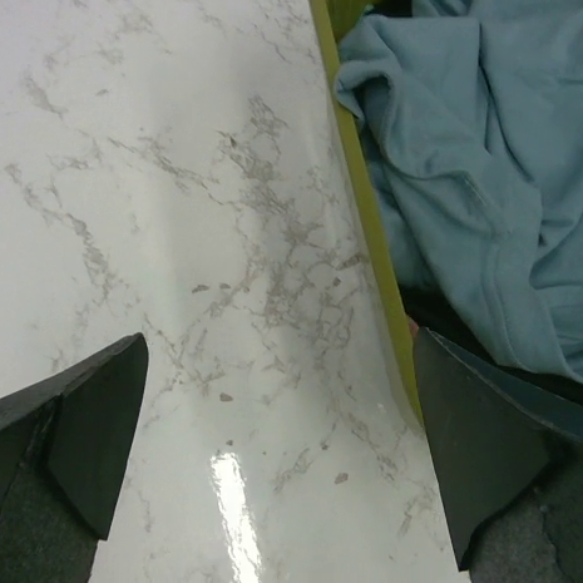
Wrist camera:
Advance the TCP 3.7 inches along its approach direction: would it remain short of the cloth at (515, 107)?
Yes

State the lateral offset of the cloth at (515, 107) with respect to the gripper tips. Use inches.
Right by 5.5 inches

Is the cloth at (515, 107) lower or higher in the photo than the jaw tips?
Higher

